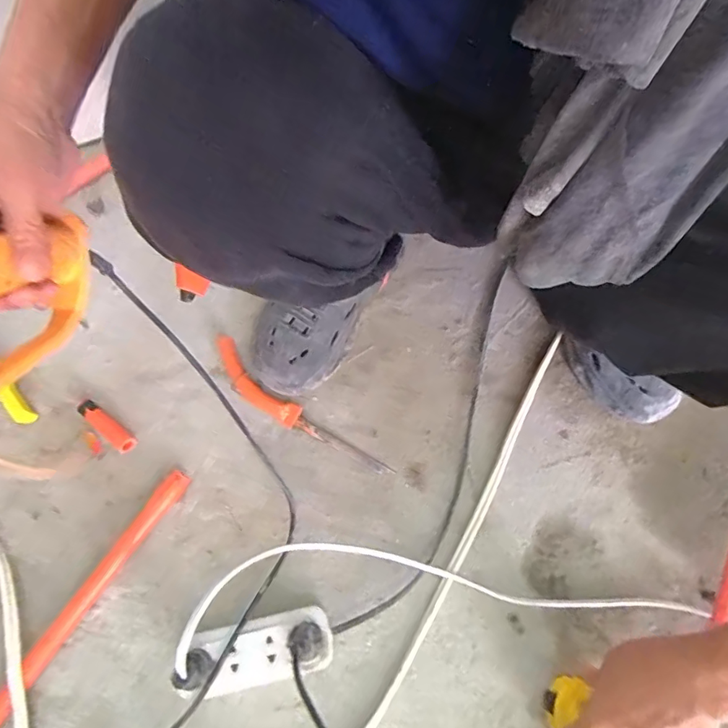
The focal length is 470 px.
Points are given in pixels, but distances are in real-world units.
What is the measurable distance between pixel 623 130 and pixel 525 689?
530mm

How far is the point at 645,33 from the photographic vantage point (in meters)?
0.142

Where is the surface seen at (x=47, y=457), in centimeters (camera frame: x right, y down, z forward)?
(-39.4, 11.7, 58.7)

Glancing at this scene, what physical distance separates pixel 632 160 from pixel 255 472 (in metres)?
0.487

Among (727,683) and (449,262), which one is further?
(449,262)

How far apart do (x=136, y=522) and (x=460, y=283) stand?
494mm

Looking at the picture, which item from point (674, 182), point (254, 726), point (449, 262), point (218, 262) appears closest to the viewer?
point (674, 182)

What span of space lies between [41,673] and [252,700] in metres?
0.230

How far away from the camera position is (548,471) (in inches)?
21.81

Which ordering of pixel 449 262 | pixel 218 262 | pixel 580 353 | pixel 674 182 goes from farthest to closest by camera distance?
pixel 449 262 > pixel 580 353 > pixel 218 262 > pixel 674 182

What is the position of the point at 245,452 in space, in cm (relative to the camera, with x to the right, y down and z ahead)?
(-14.4, 10.7, 57.1)

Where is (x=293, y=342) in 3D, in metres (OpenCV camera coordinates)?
(-0.086, -0.027, 0.569)

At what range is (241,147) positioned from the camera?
10.08 inches

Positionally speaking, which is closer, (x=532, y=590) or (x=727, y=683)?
(x=727, y=683)

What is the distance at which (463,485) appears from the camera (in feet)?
1.806

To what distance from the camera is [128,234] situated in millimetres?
721

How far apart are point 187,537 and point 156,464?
9.8 centimetres

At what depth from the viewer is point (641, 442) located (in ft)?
1.854

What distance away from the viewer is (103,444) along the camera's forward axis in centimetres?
57.8

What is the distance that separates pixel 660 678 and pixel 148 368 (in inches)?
24.02

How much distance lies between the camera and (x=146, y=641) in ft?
1.694

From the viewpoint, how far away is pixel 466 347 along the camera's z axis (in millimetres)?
608
